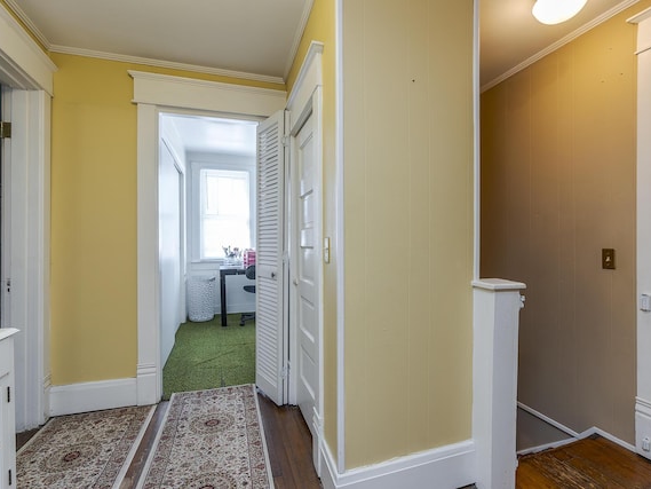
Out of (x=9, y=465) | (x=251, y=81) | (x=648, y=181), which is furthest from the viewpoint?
(x=251, y=81)

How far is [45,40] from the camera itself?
2.19 m

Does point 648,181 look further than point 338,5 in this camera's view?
Yes

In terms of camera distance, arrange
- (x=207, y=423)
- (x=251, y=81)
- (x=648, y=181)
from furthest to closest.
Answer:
(x=251, y=81), (x=207, y=423), (x=648, y=181)

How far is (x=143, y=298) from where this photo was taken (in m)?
2.39

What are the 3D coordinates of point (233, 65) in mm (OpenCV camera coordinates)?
(-676, -1328, 2477)

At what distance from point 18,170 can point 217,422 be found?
1992 millimetres

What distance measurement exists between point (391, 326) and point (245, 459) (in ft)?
3.68

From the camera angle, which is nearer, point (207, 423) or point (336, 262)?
point (336, 262)

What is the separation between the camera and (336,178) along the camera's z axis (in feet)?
4.59

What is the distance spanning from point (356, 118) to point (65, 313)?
2329 millimetres

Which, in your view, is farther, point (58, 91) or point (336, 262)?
point (58, 91)

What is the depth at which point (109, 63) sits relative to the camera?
236 centimetres

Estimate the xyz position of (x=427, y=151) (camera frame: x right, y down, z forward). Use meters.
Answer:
(0.47, -0.43, 1.51)

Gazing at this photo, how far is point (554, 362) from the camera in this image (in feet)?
7.45

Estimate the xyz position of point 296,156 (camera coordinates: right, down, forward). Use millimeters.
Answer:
(-195, -613, 2300)

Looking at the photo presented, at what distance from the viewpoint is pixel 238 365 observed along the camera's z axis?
3.15m

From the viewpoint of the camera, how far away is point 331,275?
153cm

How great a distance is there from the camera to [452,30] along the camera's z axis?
1.55 meters

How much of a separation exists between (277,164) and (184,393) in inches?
73.8

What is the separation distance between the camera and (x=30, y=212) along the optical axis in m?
2.12

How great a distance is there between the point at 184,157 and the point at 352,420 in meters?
4.62

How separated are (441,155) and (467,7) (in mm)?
744
